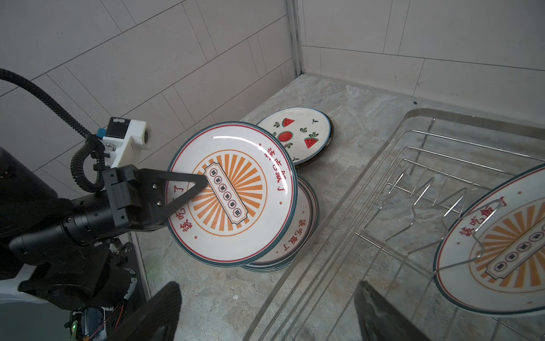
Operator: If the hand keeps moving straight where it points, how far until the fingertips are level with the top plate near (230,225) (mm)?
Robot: around 141mm
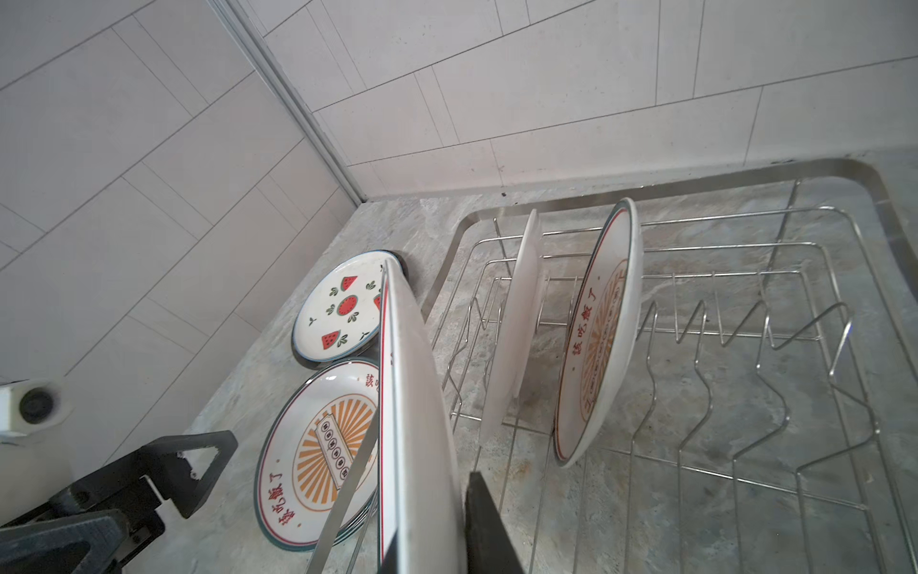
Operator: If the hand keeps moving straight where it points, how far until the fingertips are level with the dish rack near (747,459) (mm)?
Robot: around 101mm
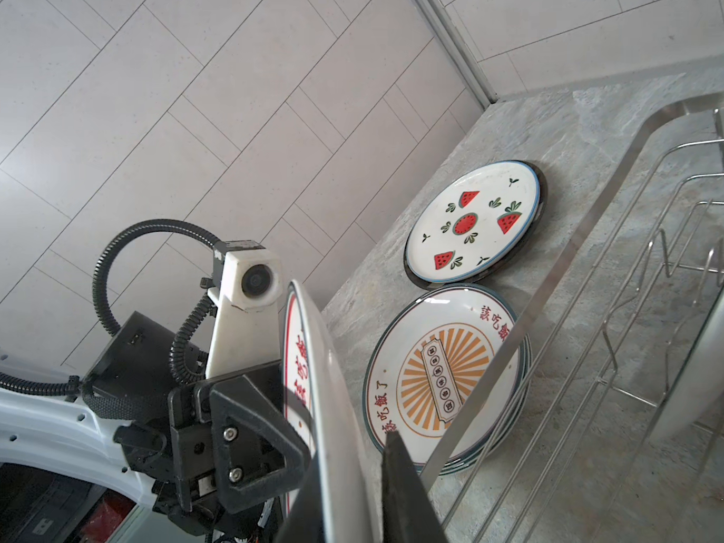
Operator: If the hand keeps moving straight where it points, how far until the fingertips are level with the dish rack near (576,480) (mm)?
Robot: around 102mm
